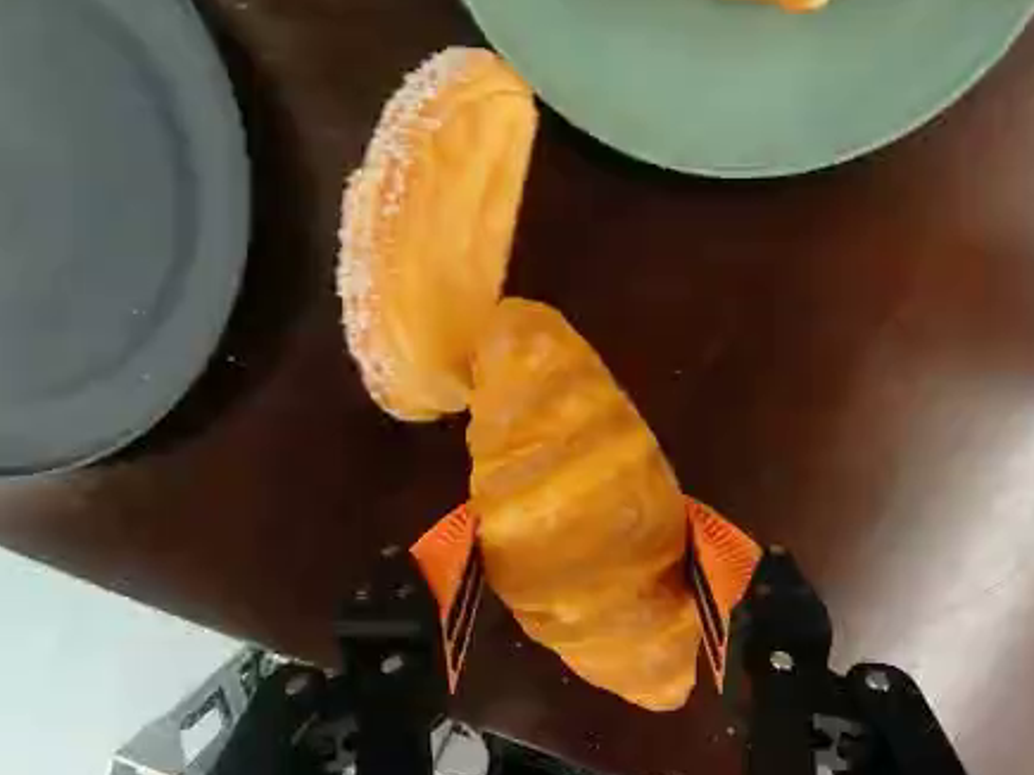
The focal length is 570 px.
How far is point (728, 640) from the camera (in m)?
0.135
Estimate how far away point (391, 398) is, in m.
0.213
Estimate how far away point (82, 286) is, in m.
0.255
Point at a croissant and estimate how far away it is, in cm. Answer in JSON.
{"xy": [578, 509], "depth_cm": 15.6}
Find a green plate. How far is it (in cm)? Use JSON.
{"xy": [690, 82], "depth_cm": 23.4}
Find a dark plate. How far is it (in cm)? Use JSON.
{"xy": [24, 165], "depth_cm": 24.9}
